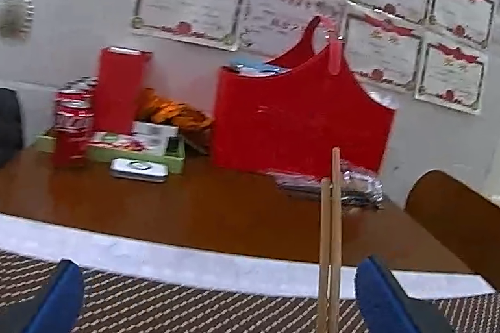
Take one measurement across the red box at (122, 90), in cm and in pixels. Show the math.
True span: about 9.7 cm
Edges: (96, 86), (139, 94)
Span in the image = sqrt((139 - 96)^2 + (94 - 86)^2) = 44 px
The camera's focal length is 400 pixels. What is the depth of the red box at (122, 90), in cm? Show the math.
Distance = focal length * true span / span in the image = 400 * 9.7 / 44 = 88.2 cm
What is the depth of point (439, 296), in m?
0.49
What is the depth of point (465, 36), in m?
1.04
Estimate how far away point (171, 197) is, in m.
0.66
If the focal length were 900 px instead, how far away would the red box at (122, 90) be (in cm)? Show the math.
Distance = focal length * true span / span in the image = 900 * 9.7 / 44 = 198.4 cm
